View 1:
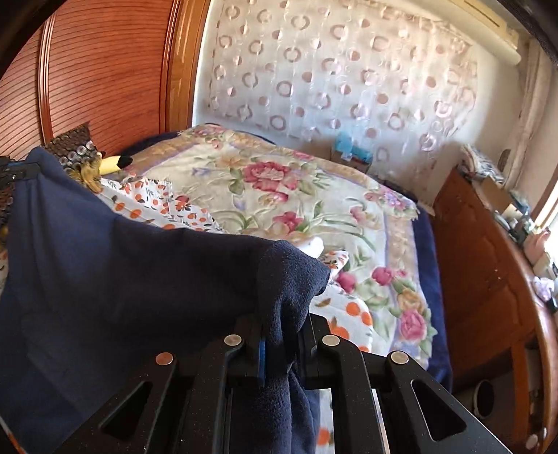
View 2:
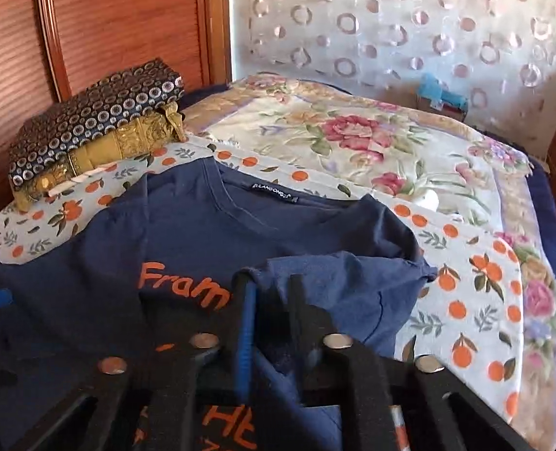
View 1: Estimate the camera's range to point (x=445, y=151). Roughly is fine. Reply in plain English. Point (x=445, y=151) sits about 136cm away.
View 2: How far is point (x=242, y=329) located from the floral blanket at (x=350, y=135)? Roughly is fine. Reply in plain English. About 100cm, straight-line.
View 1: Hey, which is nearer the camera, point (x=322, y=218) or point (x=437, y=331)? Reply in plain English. point (x=437, y=331)
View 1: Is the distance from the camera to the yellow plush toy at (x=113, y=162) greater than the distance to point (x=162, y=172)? Nope.
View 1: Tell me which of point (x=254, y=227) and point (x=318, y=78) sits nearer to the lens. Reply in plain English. Looks like point (x=254, y=227).
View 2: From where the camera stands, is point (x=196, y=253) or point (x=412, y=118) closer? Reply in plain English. Point (x=196, y=253) is nearer the lens.
